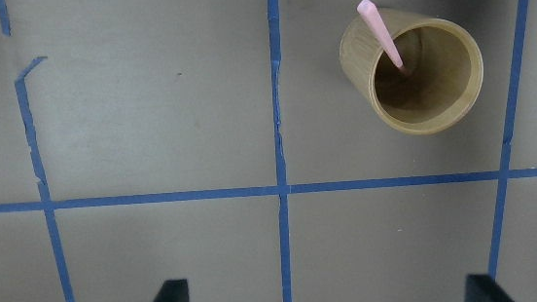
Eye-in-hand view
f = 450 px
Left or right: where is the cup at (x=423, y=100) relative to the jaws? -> right
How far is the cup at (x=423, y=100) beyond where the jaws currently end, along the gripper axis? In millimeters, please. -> 218 mm
